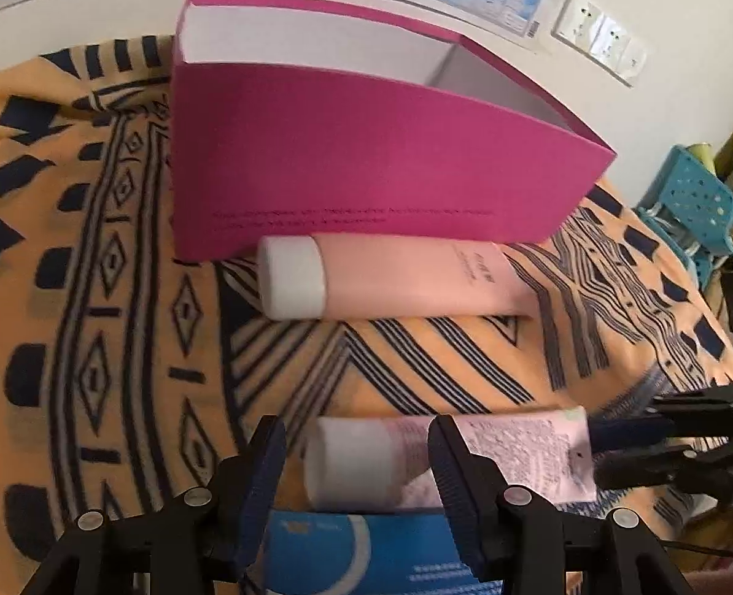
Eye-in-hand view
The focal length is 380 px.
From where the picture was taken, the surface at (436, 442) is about 0.106 m away.
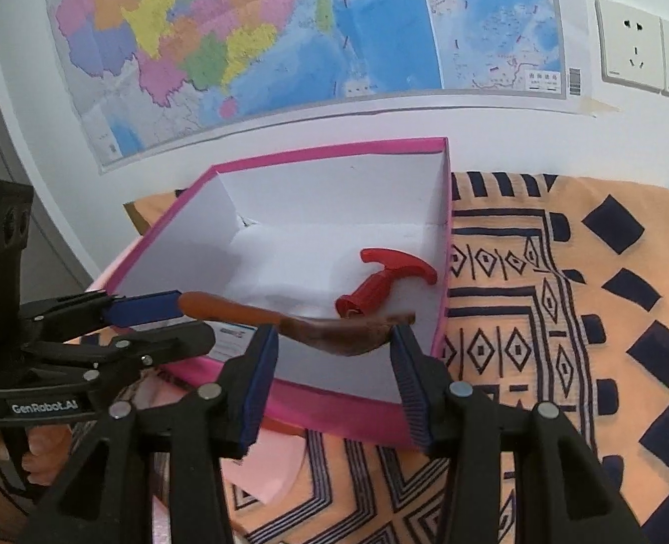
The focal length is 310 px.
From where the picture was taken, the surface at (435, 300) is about 0.258 m away.
